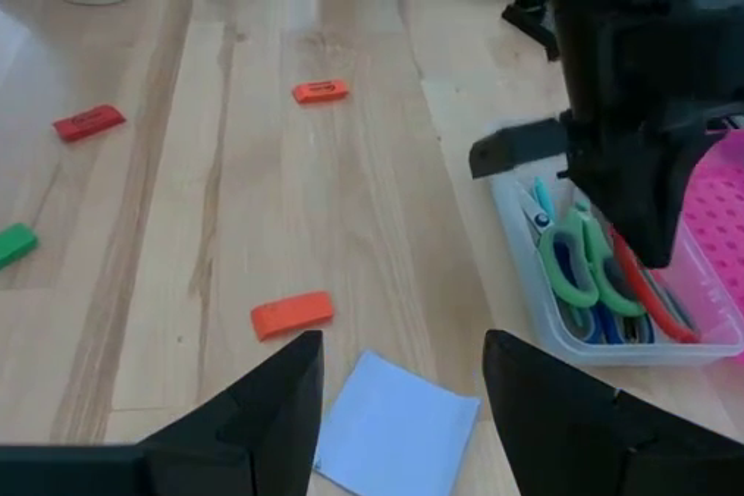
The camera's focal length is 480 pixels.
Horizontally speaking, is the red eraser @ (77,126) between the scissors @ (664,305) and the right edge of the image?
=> no
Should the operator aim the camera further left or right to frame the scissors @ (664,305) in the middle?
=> right
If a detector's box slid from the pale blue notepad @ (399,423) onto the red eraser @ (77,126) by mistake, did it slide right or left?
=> left
